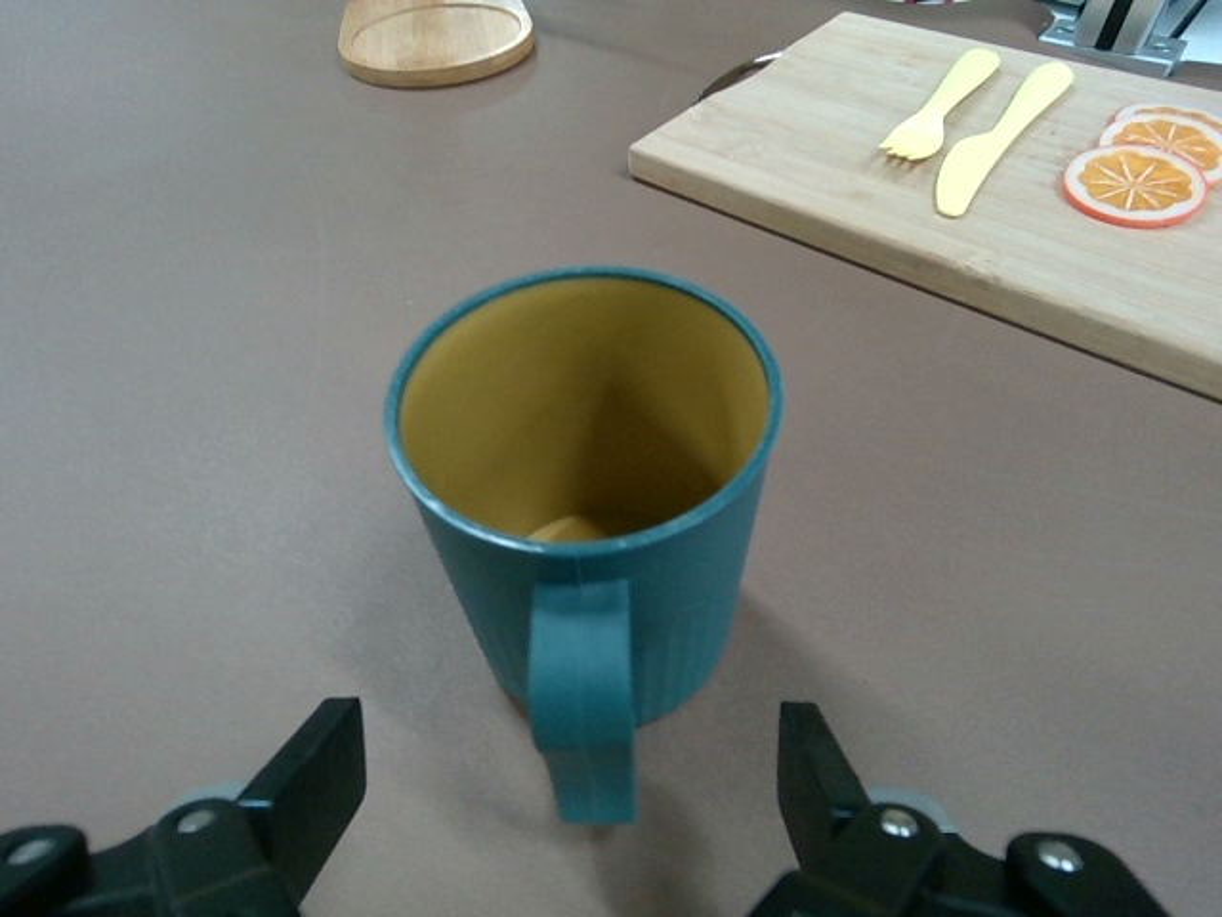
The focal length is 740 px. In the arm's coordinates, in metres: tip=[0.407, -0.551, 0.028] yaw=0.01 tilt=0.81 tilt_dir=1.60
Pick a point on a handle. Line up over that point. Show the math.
Handle: pixel (583, 696)
Spot straight below the gripper: (570, 746)
Error right in the picture ≈ 0.006 m
Error up in the picture ≈ -0.008 m (as if seen from straight overhead; perspective puts the point's pixel above the landing spot)
Picture right, in the arm's axes = (cos(yaw), sin(yaw)) = (cos(0.01), sin(0.01)) = (1.000, 0.010)
Picture up, in the arm's axes = (-sin(yaw), cos(yaw)) = (-0.010, 1.000)
Move = error right * picture right + error up * picture up = 0.006 * (1.000, 0.010) + (-0.008) * (-0.010, 1.000) = (0.006, -0.008) m
Target = tip + move = (0.407, -0.551) + (0.006, -0.008) = (0.413, -0.559) m
Length of the move = sqrt(0.006^2 + (-0.008)^2) = 0.010 m
Lined up to begin with (within 0.02 m)? 0.010 < 0.02, so yes
